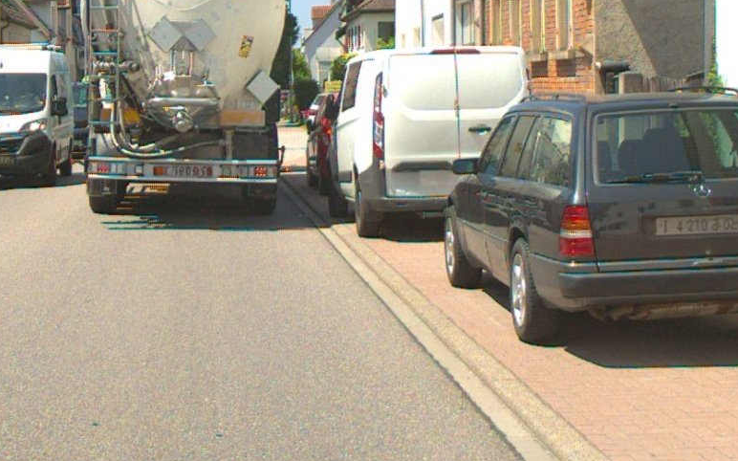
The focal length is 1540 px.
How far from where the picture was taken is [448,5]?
3500 centimetres

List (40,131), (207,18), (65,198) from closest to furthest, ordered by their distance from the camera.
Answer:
(207,18) → (65,198) → (40,131)

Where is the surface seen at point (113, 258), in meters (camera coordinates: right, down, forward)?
(-2.45, 0.27, 14.73)

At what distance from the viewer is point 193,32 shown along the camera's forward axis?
17.7m

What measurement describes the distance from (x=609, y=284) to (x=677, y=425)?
5.12ft

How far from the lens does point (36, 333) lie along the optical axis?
1009 cm

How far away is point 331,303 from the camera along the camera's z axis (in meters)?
11.7

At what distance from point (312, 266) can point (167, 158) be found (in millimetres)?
4017

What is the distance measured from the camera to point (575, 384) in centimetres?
839

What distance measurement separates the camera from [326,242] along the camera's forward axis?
16.7m

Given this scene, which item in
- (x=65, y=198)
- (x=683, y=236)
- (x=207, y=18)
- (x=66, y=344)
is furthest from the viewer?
(x=65, y=198)

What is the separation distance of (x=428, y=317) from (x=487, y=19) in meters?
20.7

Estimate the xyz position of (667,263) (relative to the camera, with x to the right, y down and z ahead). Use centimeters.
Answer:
(166, 17, 883)

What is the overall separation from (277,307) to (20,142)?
1691 centimetres

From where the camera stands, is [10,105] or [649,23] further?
[10,105]

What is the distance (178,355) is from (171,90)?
8.92m

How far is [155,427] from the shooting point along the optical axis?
23.9 ft

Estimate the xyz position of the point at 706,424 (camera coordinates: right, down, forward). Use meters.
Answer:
(1.54, 0.84, 7.35)

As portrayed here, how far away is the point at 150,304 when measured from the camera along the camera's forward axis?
11433mm

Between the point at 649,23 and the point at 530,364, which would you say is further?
the point at 649,23

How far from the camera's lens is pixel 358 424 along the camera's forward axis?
24.7ft

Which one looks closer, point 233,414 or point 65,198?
point 233,414

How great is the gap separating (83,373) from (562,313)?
292 cm
